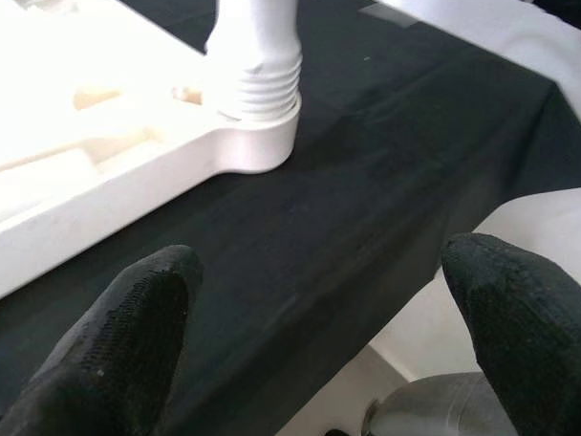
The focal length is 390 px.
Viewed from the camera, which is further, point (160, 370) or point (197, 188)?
point (197, 188)

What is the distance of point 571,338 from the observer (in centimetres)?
6.0

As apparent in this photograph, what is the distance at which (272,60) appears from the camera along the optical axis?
22.0 centimetres

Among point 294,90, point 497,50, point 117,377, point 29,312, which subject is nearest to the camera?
point 117,377

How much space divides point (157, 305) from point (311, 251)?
6.40 inches

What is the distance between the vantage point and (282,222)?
0.244 metres

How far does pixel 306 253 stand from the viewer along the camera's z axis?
232 millimetres

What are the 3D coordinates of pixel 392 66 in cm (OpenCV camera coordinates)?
(10.1, -15.0, 38.2)

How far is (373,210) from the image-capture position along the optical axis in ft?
0.852

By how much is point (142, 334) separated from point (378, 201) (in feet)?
0.711

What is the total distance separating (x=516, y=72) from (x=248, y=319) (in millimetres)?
375

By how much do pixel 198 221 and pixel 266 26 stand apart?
0.379 feet

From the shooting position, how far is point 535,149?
42.1cm

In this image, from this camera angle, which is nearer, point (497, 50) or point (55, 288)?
point (55, 288)

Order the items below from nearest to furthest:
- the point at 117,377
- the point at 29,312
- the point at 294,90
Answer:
the point at 117,377 < the point at 29,312 < the point at 294,90

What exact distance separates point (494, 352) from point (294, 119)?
212 mm

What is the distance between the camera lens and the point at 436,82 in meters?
0.368

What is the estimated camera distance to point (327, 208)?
0.837 feet

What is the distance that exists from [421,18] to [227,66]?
0.319 metres

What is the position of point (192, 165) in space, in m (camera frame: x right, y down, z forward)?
(-0.059, -0.031, 0.235)

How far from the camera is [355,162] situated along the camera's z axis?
0.288 metres

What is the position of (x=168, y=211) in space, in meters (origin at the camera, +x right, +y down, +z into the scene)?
(-0.072, -0.004, 0.232)

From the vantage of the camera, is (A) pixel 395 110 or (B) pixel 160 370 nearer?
(B) pixel 160 370
